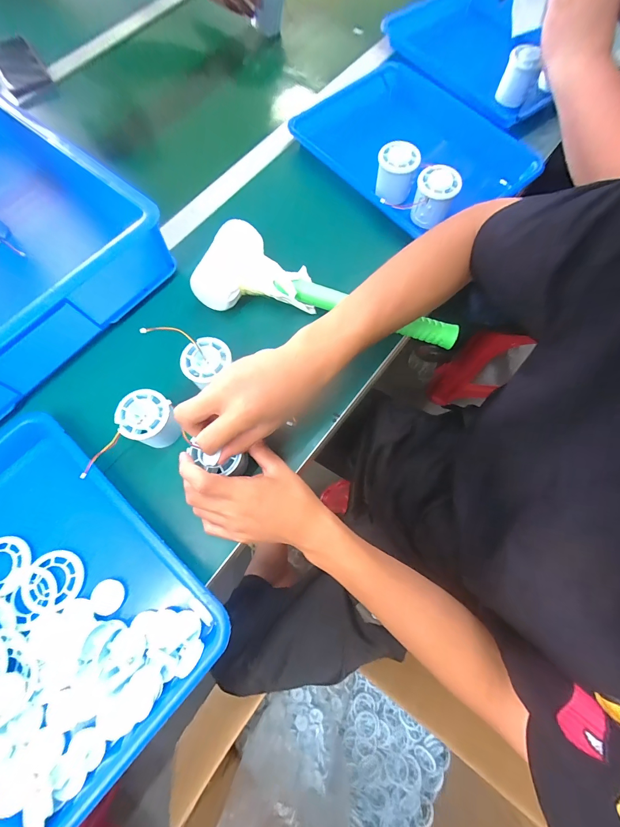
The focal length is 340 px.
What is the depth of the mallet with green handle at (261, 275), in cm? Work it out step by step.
Edges: (216, 232), (451, 348)
True span: about 33.3 cm
Apparent span = sqrt((451 - 216)^2 + (348 - 232)^2) = 262 px
Distance = focal length * true span / apparent span = 340 * 33.3 / 262 = 43.2 cm
